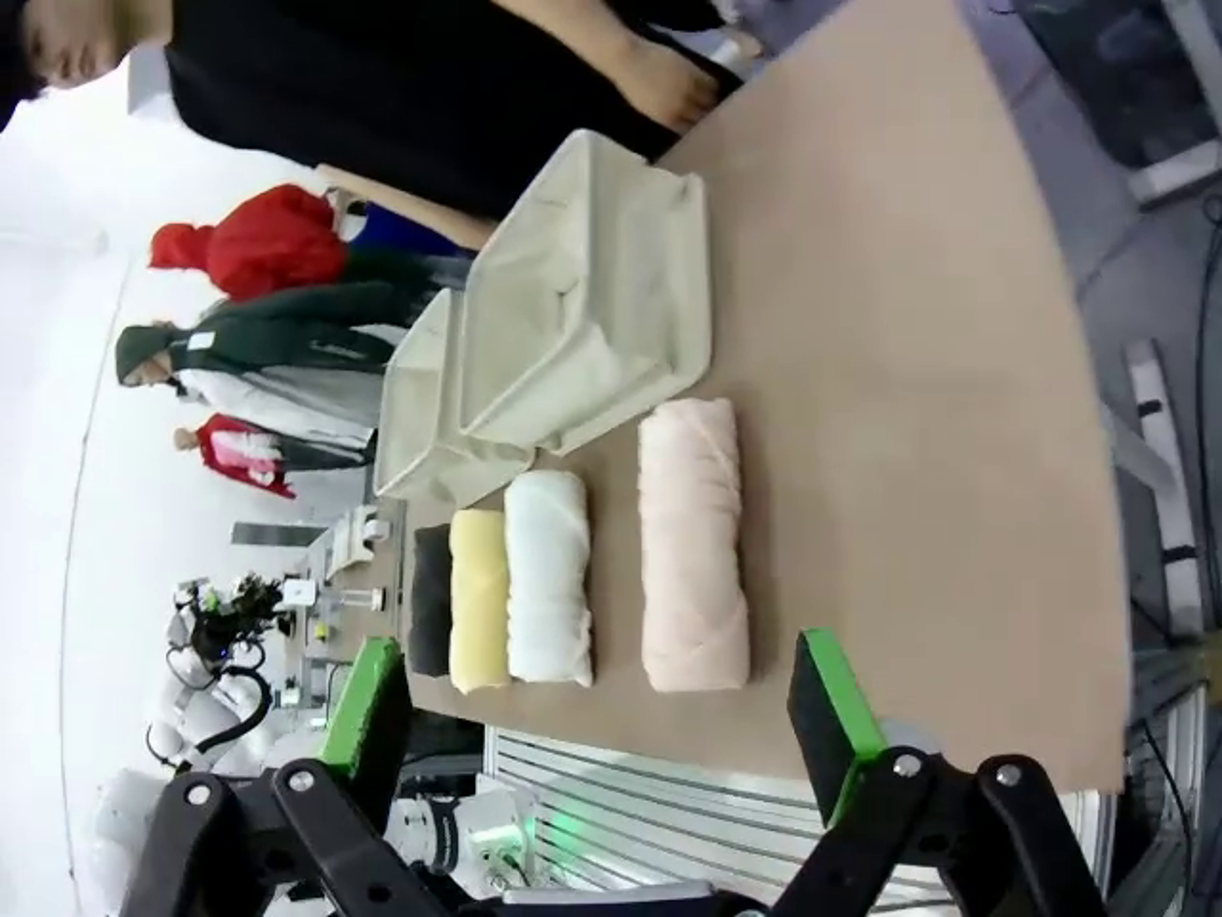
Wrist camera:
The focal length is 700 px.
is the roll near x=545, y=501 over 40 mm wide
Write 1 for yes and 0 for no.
1
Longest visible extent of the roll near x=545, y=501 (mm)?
204
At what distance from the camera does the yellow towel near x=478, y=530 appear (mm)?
824
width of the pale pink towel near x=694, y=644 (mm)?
67
